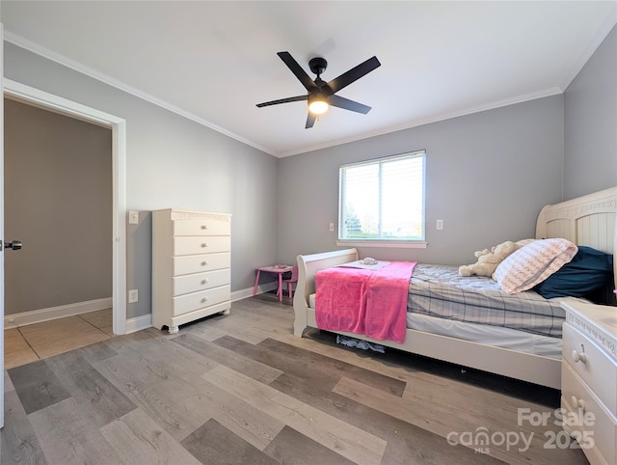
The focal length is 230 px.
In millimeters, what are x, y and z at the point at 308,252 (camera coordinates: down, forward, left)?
(326, 3779, 8)

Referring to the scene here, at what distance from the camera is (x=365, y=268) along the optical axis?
7.40 feet

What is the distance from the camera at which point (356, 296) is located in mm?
1878

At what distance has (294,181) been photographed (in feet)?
12.9

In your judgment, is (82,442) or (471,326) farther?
(471,326)

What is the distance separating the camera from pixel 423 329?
1649mm

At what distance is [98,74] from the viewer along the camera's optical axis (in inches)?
80.6

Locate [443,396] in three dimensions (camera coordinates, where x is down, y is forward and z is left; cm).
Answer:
(98, 137, -81)

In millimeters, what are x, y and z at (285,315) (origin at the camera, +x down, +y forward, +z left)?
(980, 2691, 266)

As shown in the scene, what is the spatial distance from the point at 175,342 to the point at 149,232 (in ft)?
3.83

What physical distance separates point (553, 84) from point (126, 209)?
13.9ft

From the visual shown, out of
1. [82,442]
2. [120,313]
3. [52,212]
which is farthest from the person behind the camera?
[52,212]

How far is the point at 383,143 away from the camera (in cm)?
316

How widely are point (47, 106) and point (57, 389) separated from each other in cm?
210

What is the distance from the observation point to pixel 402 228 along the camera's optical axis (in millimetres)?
3029

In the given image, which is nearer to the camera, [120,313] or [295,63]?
[295,63]

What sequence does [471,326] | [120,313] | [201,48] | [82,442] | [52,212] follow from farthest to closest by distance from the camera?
[52,212] > [120,313] > [201,48] > [471,326] > [82,442]

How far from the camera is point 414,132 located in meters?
2.94

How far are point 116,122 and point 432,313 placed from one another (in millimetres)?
3186

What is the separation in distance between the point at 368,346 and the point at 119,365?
190 centimetres

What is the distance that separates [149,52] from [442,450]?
123 inches

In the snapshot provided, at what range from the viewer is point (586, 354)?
3.09ft

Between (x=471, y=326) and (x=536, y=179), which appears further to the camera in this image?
(x=536, y=179)
